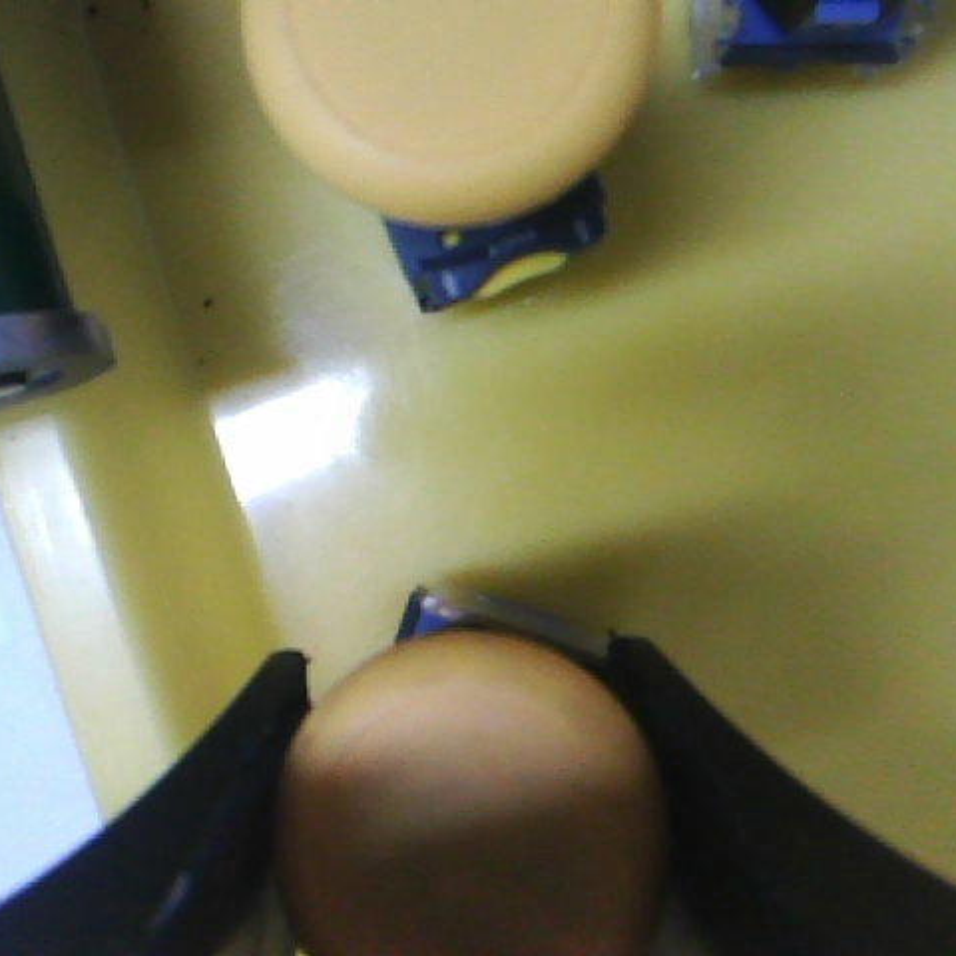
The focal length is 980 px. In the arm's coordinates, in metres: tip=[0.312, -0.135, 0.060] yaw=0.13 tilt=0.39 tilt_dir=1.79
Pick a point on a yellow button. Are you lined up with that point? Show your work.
Yellow button: at (447, 110)
Spot straight below the gripper: (476, 724)
Offset right in the image ≈ 0.000 m
Offset up in the image ≈ 0.063 m
Image right, in the arm's axes = (cos(yaw), sin(yaw)) = (cos(0.13), sin(0.13)) = (0.992, 0.130)
Image up, in the arm's axes = (-sin(yaw), cos(yaw)) = (-0.130, 0.992)
Move = offset right × image right + offset up × image up = 0.000 × (0.992, 0.130) + 0.063 × (-0.130, 0.992) = (-0.008, 0.062) m
Goal = tip + move = (0.312, -0.135) + (-0.008, 0.062) = (0.304, -0.073) m
Distance to move = √((-0.008)² + 0.062²) = 0.063 m
Lined up (within 0.02 m)? 0.063 ≥ 0.02, so no
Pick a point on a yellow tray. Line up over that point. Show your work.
Yellow tray: at (779, 439)
Spot straight below the gripper: (476, 724)
Offset right in the image ≈ 0.050 m
Offset up in the image ≈ 0.035 m
Image right, in the arm's axes = (cos(yaw), sin(yaw)) = (cos(0.13), sin(0.13)) = (0.992, 0.130)
Image up, in the arm's axes = (-sin(yaw), cos(yaw)) = (-0.130, 0.992)
Move = offset right × image right + offset up × image up = 0.050 × (0.992, 0.130) + 0.035 × (-0.130, 0.992) = (0.045, 0.041) m
Goal = tip + move = (0.312, -0.135) + (0.045, 0.041) = (0.357, -0.094) m
Distance to move = √(0.045² + 0.041²) = 0.061 m
Lined up to begin with (within 0.02 m)? 0.061 ≥ 0.02, so no
